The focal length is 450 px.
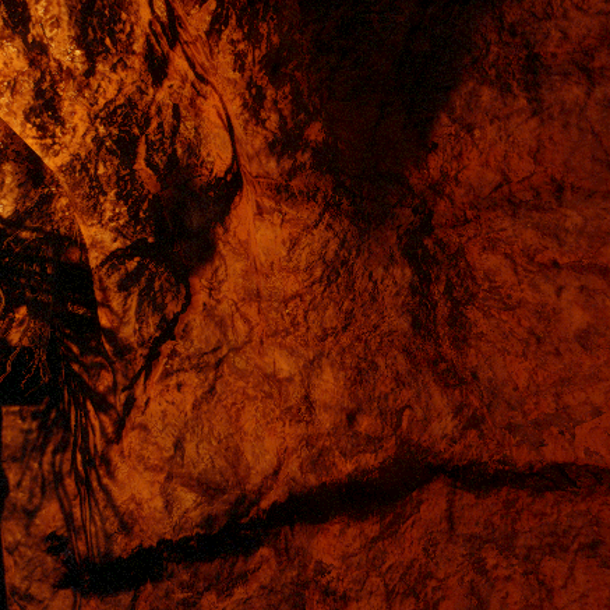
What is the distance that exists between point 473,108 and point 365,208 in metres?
0.57

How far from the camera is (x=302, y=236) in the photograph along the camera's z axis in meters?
1.61

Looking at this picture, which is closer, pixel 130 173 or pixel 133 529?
pixel 130 173

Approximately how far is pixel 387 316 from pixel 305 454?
0.59 metres

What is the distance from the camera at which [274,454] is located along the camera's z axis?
182 cm

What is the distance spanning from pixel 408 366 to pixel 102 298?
1.28 metres

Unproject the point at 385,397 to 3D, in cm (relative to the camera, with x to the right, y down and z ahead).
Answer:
(29, 32, 165)

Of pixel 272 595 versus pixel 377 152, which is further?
pixel 272 595

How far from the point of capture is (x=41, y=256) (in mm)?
1956

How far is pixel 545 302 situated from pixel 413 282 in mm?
450

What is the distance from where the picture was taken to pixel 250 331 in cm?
193

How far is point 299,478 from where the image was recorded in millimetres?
1730

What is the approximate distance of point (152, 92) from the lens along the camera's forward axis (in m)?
1.77

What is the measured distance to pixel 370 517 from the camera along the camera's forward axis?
1.62m

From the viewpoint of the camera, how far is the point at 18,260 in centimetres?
206

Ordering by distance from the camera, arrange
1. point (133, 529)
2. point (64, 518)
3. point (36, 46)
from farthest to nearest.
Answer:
point (64, 518) → point (133, 529) → point (36, 46)

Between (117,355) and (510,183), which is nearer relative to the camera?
(510,183)

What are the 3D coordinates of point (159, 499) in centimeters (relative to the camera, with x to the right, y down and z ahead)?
(-58, 77, 195)

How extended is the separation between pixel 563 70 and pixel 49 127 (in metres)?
1.95

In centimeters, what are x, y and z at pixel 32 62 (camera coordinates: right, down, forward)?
(-105, -95, 166)

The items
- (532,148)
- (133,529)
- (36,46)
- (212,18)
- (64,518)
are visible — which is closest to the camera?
(212,18)

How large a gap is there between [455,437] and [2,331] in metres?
2.38

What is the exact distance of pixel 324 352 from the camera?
5.55ft
